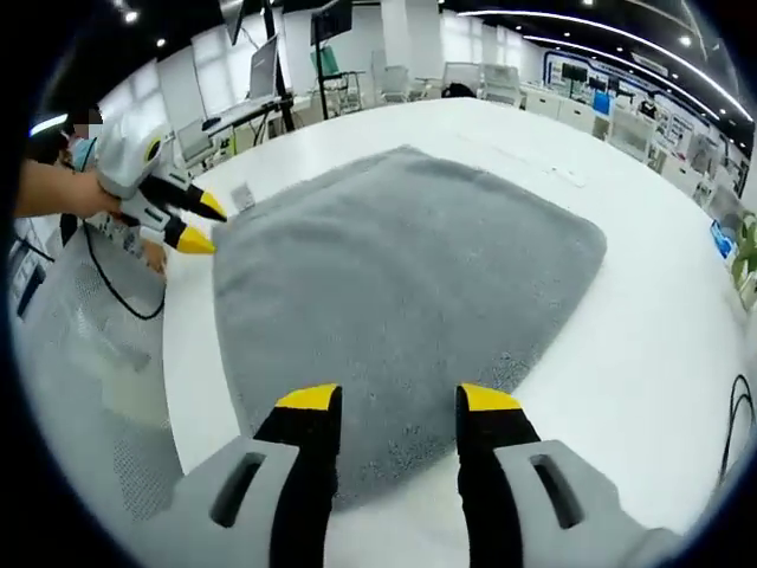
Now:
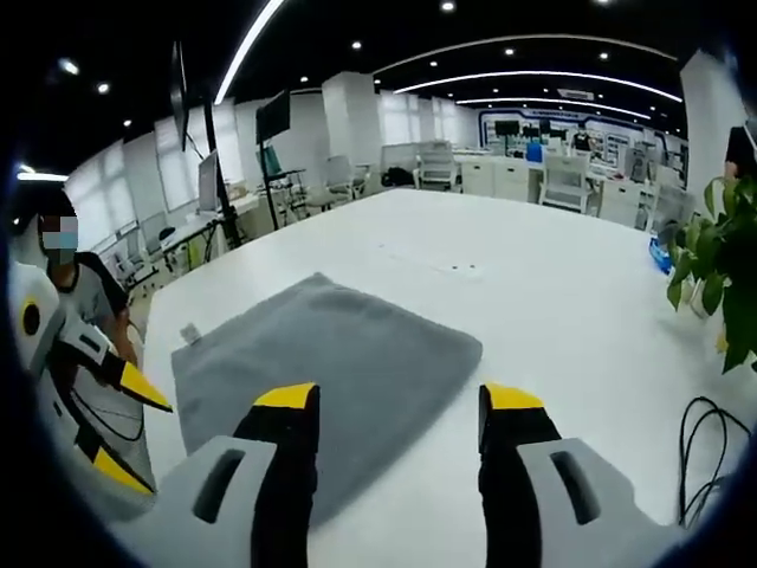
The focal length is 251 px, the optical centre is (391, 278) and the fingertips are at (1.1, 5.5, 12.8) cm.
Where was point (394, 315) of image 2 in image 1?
[510, 190]
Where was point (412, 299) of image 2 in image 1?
[523, 182]
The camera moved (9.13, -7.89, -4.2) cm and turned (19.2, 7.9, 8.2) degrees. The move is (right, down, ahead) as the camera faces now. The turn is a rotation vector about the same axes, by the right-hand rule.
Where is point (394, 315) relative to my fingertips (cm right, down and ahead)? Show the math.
Same point in image 1: (510, 190)
Lens distortion: too large to triangulate
Depth by eye ≈ 36.0 cm
Right of the camera = (x − centre x) × depth / focal length = (394 − 391) × 36.0 / 251 = 0.4 cm
Down from the camera = (y − centre y) × depth / focal length = (315 − 278) × 36.0 / 251 = 5.3 cm
From the fingertips = (right, down, depth) − fingertips = (0.4, 5.3, 36.0) − (1.1, 5.5, 12.8) = (-0.7, -0.2, 23.2) cm
Between the fingers? no
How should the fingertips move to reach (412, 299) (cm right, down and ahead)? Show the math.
Same point in image 1: (523, 182)
Lens distortion: too large to triangulate
Depth by eye ≈ 38.8 cm
Right of the camera ≈ 3.3 cm
Down from the camera ≈ 3.4 cm
From the fingertips = (right, down, depth) − fingertips = (3.3, 3.4, 38.8) − (1.1, 5.5, 12.8) = (2.2, -2.1, 26.0) cm
Between the fingers? no
